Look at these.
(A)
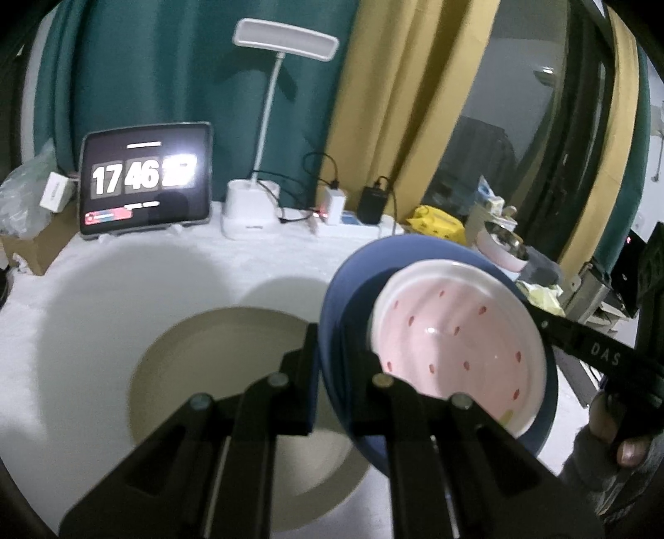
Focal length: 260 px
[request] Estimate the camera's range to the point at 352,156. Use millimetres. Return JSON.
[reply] {"answer_mm": 448}
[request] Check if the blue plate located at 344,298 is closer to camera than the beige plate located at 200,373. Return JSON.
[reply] {"answer": true}
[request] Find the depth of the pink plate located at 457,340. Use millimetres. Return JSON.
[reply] {"answer_mm": 167}
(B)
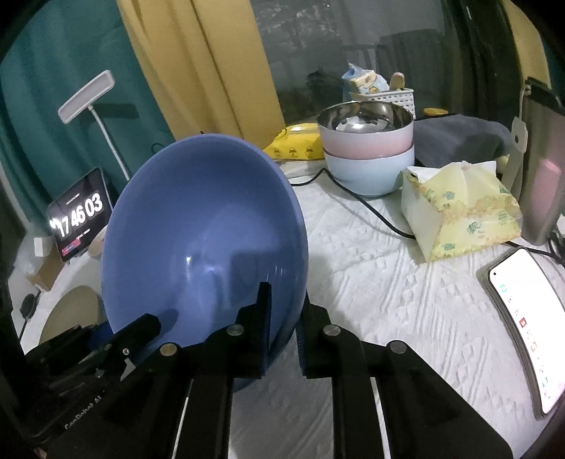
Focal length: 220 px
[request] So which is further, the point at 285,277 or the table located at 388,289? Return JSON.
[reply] {"answer": "table located at 388,289"}
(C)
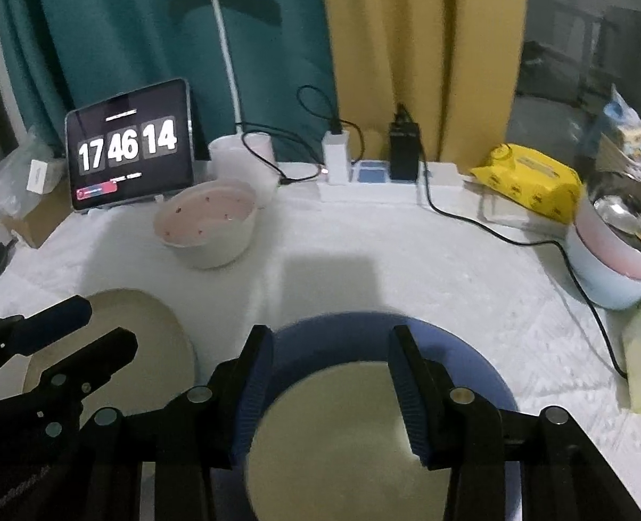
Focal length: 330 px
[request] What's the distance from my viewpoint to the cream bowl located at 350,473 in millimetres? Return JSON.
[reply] {"answer_mm": 150}
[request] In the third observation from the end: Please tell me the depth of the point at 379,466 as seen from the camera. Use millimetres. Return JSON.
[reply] {"answer_mm": 72}
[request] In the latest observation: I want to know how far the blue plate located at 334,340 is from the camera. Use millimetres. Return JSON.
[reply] {"answer_mm": 191}
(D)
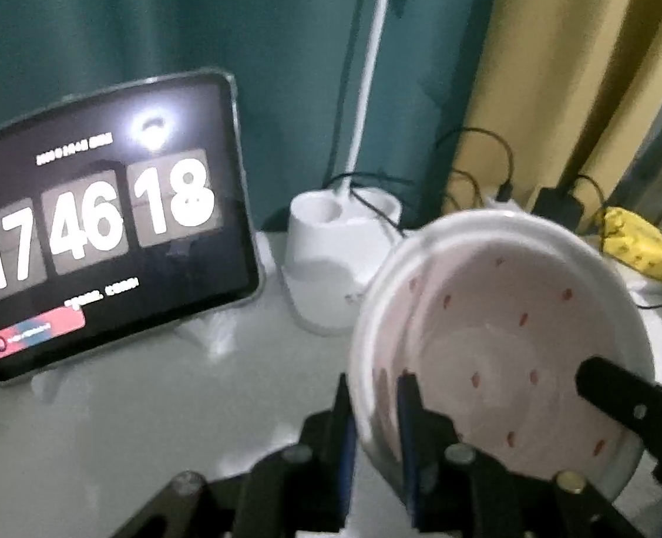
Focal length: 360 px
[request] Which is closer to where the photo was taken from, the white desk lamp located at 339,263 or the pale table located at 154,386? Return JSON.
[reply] {"answer": "pale table"}
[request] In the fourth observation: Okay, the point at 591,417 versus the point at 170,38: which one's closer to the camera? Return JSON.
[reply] {"answer": "point at 591,417"}
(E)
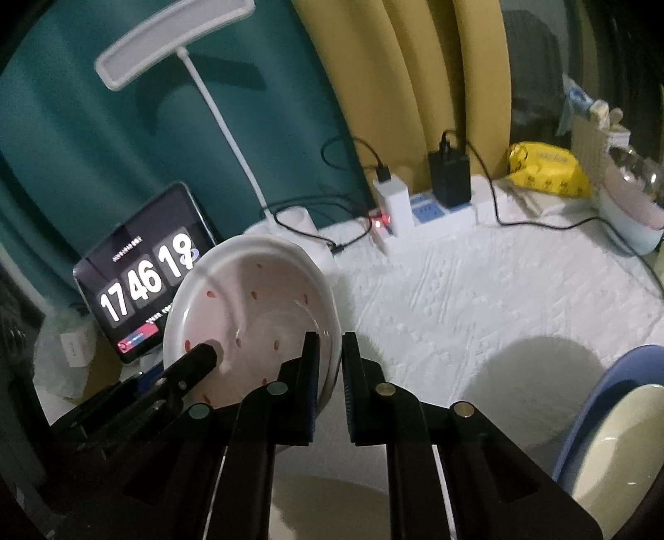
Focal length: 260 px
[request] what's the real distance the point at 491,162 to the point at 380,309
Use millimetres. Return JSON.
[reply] {"answer_mm": 275}
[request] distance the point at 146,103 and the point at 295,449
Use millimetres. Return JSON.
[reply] {"answer_mm": 390}
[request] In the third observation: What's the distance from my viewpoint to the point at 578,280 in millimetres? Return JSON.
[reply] {"answer_mm": 238}
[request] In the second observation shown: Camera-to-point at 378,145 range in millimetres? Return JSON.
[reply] {"answer_mm": 187}
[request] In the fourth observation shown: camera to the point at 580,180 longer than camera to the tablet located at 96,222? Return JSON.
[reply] {"answer": true}
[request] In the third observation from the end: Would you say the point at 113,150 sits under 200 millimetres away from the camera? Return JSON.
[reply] {"answer": false}
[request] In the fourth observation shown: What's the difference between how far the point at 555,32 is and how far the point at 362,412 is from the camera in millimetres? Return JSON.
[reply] {"answer_mm": 118}
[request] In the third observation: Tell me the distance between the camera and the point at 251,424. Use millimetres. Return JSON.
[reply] {"answer_mm": 84}
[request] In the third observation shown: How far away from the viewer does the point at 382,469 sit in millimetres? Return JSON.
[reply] {"answer_mm": 152}
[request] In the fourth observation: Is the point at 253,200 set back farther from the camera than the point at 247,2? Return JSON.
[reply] {"answer": true}
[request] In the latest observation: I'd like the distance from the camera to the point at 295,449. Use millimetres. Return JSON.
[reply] {"answer_mm": 181}
